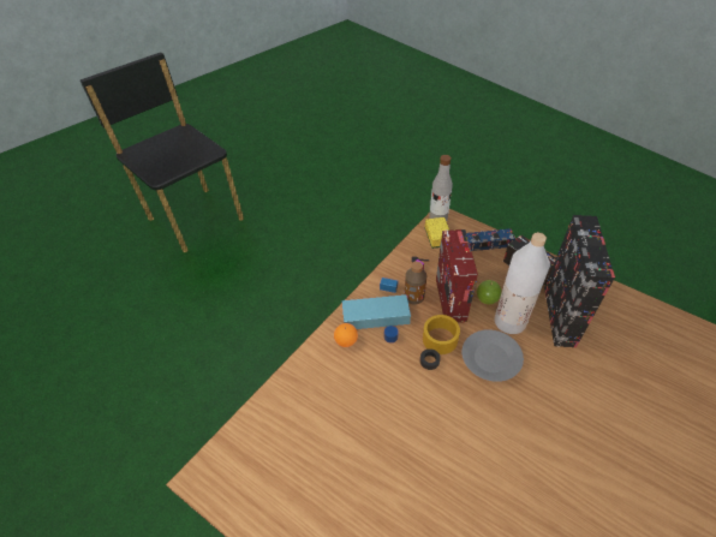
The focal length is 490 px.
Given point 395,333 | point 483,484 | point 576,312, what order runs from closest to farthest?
point 483,484
point 576,312
point 395,333

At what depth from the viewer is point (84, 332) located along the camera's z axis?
248.3 centimetres

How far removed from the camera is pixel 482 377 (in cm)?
116.5

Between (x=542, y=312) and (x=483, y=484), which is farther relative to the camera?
(x=542, y=312)

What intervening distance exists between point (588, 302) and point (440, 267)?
39.2 cm

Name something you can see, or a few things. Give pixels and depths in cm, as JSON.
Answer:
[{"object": "bottle", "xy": [441, 190], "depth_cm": 147.7}]

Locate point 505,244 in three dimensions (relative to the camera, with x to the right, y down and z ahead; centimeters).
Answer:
(45.4, -7.3, 148.3)

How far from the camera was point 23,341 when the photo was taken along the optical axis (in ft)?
8.061

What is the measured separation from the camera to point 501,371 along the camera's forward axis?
119.1 cm

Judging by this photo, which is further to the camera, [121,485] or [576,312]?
[121,485]

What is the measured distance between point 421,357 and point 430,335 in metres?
0.088

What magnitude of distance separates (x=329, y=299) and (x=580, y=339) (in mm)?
1537

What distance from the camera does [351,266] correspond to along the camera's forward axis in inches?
107.43

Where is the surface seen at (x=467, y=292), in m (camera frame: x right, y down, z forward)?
(0.279, 0.061, 1.214)

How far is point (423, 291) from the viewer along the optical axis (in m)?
1.327

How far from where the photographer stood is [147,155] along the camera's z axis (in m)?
2.688

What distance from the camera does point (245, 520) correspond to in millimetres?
985

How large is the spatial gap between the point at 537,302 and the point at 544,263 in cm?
27.6
